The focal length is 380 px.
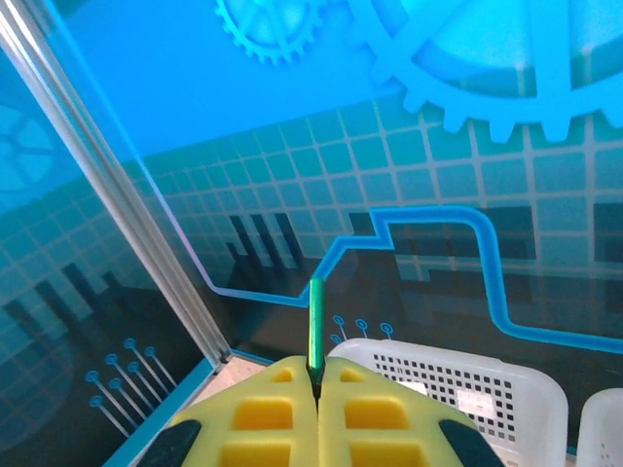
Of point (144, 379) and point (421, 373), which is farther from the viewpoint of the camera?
point (144, 379)

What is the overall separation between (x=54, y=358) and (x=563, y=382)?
668 mm

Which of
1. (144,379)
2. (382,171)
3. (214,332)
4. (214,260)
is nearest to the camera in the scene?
(382,171)

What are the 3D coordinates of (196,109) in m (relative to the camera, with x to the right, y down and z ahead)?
(-0.138, -0.151, 0.447)

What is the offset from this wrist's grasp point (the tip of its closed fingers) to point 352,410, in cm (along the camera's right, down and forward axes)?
(0.6, -0.3, -2.3)

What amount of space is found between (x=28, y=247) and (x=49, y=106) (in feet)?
0.675

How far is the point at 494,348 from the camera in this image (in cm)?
40.3

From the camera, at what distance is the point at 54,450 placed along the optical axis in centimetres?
57.0

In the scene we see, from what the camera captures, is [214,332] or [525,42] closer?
[525,42]

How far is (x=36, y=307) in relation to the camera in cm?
55.0

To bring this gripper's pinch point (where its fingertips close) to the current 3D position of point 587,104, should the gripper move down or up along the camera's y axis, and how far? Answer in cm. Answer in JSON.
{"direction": "up", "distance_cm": 12.2}

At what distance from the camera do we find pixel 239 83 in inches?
15.40

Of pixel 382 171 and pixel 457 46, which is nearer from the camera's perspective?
pixel 457 46

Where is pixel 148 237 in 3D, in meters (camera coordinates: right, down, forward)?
(-0.284, 0.001, 0.656)

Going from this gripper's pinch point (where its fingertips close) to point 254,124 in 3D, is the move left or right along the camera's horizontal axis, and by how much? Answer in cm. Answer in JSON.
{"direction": "left", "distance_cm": 6.4}

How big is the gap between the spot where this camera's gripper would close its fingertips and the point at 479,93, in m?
0.262

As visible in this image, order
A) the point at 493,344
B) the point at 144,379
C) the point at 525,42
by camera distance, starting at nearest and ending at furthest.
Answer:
the point at 525,42 → the point at 493,344 → the point at 144,379

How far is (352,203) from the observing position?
0.399 metres

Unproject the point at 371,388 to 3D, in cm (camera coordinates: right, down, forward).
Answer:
(1.1, 3.0, 7.4)

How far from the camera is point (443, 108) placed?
298 millimetres

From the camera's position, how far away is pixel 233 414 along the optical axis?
0.068m

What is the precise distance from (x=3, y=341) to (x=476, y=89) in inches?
25.59

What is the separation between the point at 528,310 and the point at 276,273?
0.316 m

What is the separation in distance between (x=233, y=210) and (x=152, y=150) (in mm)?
150

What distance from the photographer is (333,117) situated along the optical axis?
355 millimetres

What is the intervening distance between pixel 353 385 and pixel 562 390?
37.6 cm

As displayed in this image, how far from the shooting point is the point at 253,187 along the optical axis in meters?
0.469
